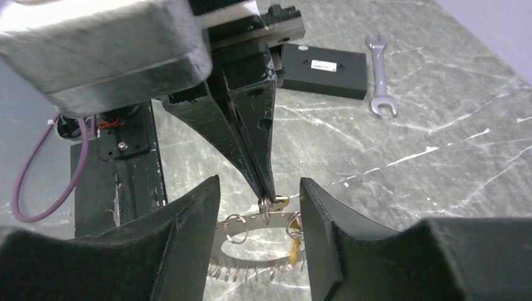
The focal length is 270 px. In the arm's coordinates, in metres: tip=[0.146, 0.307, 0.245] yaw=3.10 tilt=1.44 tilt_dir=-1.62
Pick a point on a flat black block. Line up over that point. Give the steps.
Flat black block: pixel (323, 63)
Spot straight below the gripper: (262, 263)
Offset right in the picture ≈ 0.108 m
Offset up in the picture ≈ 0.346 m
Picture right, in the arm's axes = (cos(yaw), sin(yaw)) = (cos(3.10), sin(3.10)) = (-0.999, 0.042)
Picture up, in the arm's axes = (-sin(yaw), cos(yaw)) = (-0.042, -0.999)
Move = offset right · picture right + offset up · picture up = 0.108 · (-0.999, 0.042) + 0.346 · (-0.042, -0.999) = (-0.122, -0.341) m
New position = tip + move = (0.146, 0.307) + (-0.122, -0.341) = (0.024, -0.034) m
Length of the move = √((-0.122)² + (-0.341)²) = 0.362 m
Lined up before the move (within 0.02 m)? 0.362 ≥ 0.02, so no
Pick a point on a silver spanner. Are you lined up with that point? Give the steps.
Silver spanner: pixel (378, 94)
Spot straight below the gripper: (262, 263)
Offset right in the picture ≈ 0.208 m
Offset up in the picture ≈ 0.290 m
Picture right, in the arm's axes = (cos(yaw), sin(yaw)) = (cos(3.10), sin(3.10)) = (-0.999, 0.042)
Picture up, in the arm's axes = (-sin(yaw), cos(yaw)) = (-0.042, -0.999)
Move = offset right · picture right + offset up · picture up = 0.208 · (-0.999, 0.042) + 0.290 · (-0.042, -0.999) = (-0.220, -0.281) m
New position = tip + move = (0.146, 0.307) + (-0.220, -0.281) = (-0.074, 0.026) m
Length of the move = √((-0.220)² + (-0.281)²) = 0.357 m
Lined up (within 0.02 m)? 0.357 ≥ 0.02, so no
